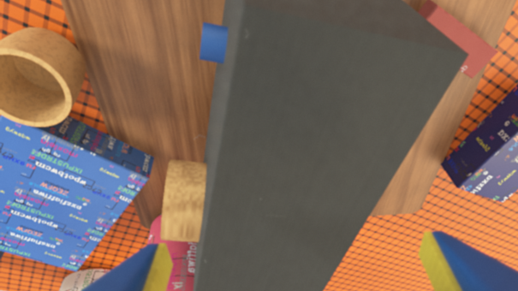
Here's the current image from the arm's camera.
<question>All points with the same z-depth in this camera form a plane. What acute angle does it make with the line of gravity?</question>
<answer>Approx. 53 deg</answer>
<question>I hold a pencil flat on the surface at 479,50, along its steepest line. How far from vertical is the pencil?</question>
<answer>Approx. 90 deg</answer>
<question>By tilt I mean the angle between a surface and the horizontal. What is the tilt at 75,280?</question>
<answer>Approx. 90 deg</answer>
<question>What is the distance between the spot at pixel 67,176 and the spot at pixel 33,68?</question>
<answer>Approx. 6.9 cm</answer>
